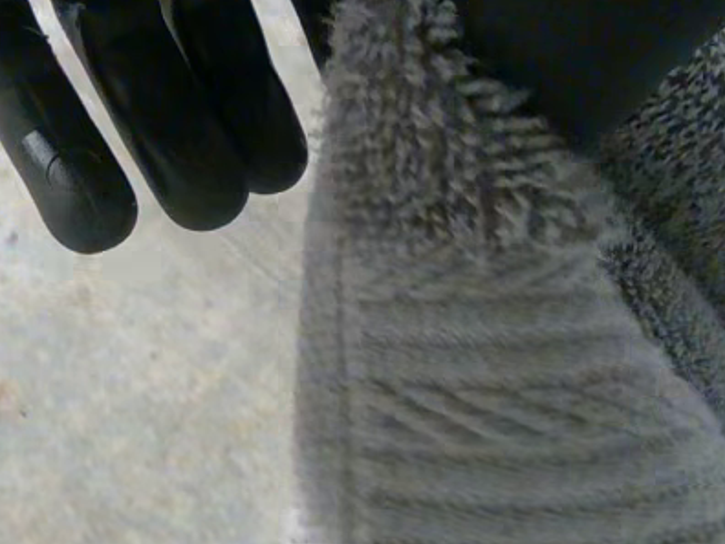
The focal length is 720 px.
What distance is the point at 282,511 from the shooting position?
65.8 cm

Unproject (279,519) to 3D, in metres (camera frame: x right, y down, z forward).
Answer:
(-0.076, 0.222, 0.656)

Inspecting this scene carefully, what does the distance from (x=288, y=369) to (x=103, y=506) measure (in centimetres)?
20.3

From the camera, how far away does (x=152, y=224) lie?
66.5 cm

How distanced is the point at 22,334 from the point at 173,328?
13.5 cm

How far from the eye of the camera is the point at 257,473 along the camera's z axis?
2.155 feet

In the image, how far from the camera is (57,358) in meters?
0.627

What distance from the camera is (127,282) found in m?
0.651

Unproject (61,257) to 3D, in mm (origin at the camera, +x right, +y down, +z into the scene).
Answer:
(-279, -13, 640)

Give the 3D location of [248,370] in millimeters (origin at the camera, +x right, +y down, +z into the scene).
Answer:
(-107, 92, 668)

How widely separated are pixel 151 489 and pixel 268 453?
4.28 inches

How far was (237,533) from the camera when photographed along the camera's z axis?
0.645m

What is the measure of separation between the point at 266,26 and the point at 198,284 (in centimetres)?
27.7

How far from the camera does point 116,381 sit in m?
0.637

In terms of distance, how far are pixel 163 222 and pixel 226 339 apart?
12.6 centimetres

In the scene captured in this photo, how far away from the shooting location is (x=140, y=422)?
63.7 centimetres

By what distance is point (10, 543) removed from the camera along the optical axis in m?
0.597

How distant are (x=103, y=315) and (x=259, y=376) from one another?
154 mm
